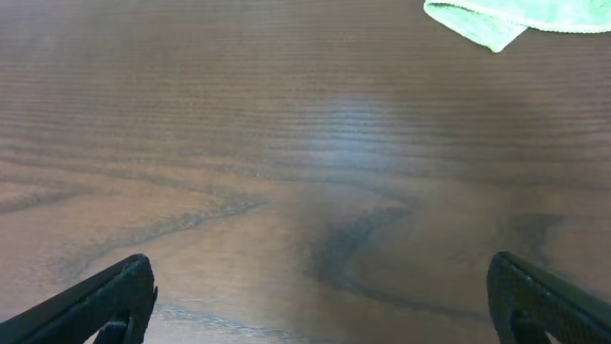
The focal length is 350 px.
Question: If the gripper moves 30 centimeters in the direction it points, is it still short of the cloth at column 492, row 0, or not? (Y/N)
Answer: N

Question: In the wrist camera's image, what's the vertical gap between the cloth at column 492, row 0 and the gripper's pointing direction, in cm? Count up as positive.
Answer: 6.9

Question: How far laterally do the gripper fingers have to travel to be aligned with the cloth at column 492, row 0, in cm? Count left as positive.
Answer: -12.3

